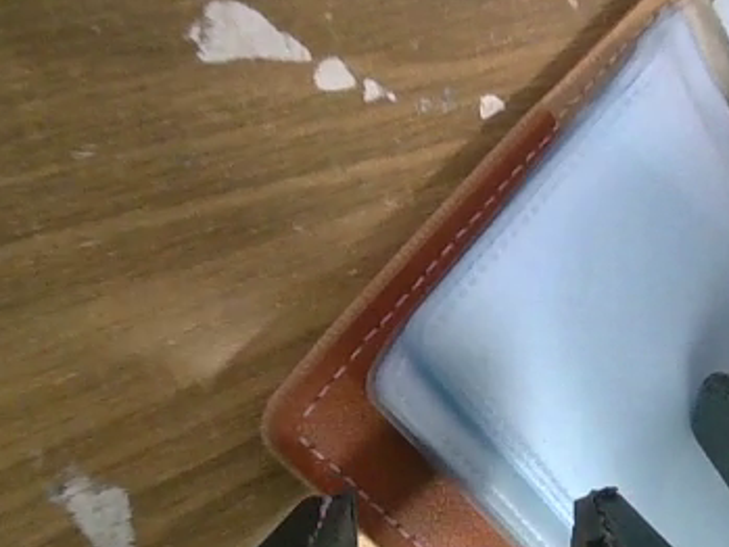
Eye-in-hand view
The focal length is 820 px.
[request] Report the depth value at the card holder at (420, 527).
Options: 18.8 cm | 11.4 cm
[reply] 11.4 cm
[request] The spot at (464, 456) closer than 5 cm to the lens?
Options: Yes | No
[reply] No
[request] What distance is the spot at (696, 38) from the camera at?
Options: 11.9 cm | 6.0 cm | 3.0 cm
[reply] 11.9 cm
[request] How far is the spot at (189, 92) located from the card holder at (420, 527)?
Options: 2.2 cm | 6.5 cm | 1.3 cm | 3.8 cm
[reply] 6.5 cm
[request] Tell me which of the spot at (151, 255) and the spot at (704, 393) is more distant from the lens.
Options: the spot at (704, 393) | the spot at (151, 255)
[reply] the spot at (704, 393)
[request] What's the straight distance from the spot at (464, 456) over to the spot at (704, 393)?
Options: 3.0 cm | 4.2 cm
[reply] 4.2 cm
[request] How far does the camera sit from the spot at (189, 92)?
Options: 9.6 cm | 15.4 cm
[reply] 9.6 cm
